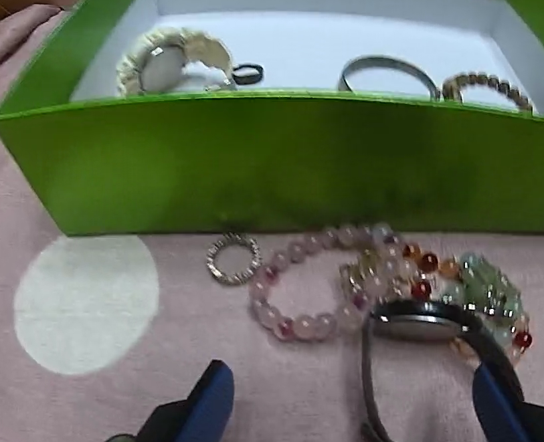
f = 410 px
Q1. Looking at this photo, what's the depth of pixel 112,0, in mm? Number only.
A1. 202

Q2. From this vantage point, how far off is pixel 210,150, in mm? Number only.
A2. 134

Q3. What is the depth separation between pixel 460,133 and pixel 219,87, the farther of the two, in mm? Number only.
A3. 105

